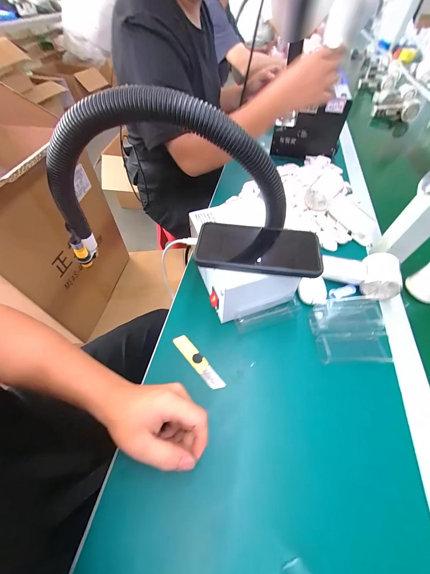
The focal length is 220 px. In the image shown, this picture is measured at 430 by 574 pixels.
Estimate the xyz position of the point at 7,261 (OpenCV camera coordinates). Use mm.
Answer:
(-371, -46, 397)

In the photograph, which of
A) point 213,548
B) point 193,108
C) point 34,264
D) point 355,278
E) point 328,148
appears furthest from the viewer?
point 328,148

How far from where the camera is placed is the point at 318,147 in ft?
2.132

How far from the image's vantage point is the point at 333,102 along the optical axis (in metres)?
0.569

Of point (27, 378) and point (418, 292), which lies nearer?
point (27, 378)

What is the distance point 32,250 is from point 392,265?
0.654 m

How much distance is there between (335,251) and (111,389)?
0.458 metres

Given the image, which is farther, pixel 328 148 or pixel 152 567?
pixel 328 148

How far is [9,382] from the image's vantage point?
0.829 feet

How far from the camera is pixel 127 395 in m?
0.247

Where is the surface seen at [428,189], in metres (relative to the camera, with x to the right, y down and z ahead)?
(0.311, -0.143, 0.323)

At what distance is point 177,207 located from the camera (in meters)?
0.816

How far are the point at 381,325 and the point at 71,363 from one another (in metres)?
0.425

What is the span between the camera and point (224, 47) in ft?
3.316

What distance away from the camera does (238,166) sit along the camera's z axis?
69.0 centimetres

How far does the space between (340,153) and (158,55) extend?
0.536 m

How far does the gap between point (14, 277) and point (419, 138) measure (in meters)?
1.790

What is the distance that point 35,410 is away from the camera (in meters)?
0.367

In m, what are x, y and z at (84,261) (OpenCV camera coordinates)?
(-0.227, -0.045, 0.385)

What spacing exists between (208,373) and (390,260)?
1.144ft

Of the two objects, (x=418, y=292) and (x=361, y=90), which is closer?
(x=418, y=292)

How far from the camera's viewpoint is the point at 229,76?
119.5 centimetres

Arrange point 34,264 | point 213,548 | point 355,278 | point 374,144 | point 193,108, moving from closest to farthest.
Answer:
point 193,108
point 213,548
point 355,278
point 34,264
point 374,144
